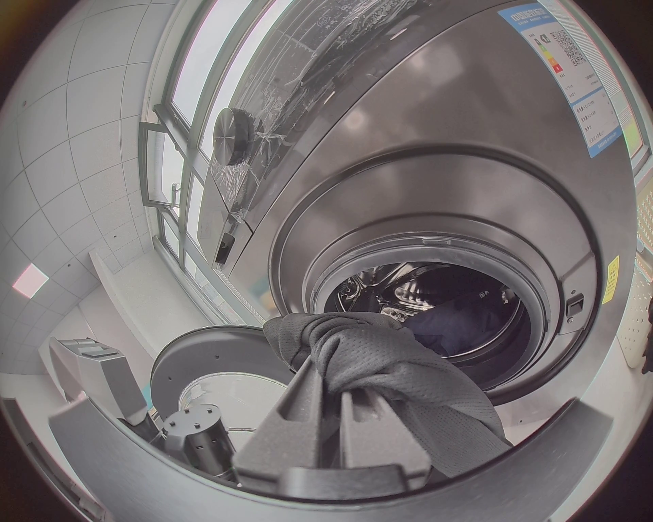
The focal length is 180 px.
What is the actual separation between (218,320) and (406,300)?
148.05 inches

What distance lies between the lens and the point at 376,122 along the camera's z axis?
0.09 m

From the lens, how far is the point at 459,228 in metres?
0.11

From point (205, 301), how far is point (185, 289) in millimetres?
481

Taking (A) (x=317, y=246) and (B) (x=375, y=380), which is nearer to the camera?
(B) (x=375, y=380)

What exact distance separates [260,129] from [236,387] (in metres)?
0.38

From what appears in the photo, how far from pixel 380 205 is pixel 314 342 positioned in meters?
0.11

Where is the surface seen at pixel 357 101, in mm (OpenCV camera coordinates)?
(19, -103, 90)

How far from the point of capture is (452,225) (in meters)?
0.11

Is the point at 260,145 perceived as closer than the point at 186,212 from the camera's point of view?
Yes

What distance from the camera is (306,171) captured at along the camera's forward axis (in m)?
0.14

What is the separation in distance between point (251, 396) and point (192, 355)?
0.424 feet

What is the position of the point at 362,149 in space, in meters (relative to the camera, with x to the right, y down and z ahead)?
(0.024, -0.077, 0.108)

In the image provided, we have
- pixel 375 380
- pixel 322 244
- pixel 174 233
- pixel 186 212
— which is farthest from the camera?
pixel 174 233

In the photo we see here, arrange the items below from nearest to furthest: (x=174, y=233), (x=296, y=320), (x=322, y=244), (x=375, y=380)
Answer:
(x=375, y=380) → (x=296, y=320) → (x=322, y=244) → (x=174, y=233)

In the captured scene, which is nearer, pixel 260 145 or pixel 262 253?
pixel 260 145

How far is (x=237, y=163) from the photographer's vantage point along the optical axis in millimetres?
153

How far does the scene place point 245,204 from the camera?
0.612ft

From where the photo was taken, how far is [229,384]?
0.25m

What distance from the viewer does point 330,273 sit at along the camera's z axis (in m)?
0.20

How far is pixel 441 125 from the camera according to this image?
0.08 meters

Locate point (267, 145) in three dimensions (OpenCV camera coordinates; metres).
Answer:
(-0.051, -0.098, 0.131)

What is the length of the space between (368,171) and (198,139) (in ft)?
6.01
